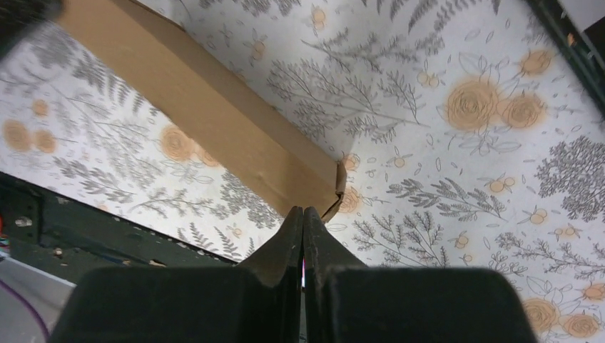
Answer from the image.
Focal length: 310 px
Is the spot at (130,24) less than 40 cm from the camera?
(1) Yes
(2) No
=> (1) Yes
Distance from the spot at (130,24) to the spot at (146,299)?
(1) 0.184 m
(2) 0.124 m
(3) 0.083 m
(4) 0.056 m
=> (1) 0.184 m
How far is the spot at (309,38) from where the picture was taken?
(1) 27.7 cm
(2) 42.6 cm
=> (1) 27.7 cm
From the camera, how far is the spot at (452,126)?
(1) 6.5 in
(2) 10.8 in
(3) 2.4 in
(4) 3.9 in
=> (2) 10.8 in
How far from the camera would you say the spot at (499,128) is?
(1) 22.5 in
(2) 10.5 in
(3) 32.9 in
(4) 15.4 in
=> (2) 10.5 in
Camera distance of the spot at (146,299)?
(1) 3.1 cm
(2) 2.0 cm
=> (1) 3.1 cm
